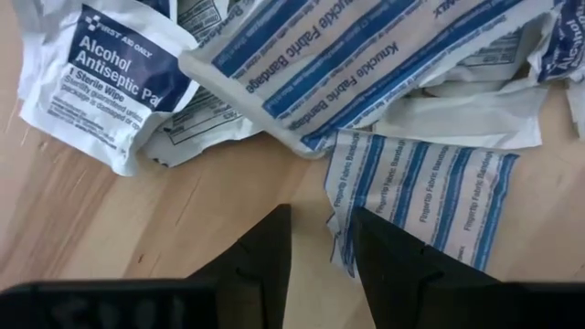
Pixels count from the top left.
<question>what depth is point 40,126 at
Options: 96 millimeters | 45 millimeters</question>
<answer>96 millimeters</answer>
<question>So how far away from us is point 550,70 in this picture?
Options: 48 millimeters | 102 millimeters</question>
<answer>102 millimeters</answer>
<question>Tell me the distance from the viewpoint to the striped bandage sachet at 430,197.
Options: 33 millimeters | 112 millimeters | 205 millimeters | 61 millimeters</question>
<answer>112 millimeters</answer>
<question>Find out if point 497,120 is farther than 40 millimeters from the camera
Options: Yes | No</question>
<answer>Yes</answer>
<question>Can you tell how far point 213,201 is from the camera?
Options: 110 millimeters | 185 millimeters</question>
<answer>110 millimeters</answer>
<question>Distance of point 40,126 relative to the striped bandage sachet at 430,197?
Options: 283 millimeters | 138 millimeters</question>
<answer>138 millimeters</answer>
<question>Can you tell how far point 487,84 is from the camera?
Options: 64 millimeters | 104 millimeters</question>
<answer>104 millimeters</answer>
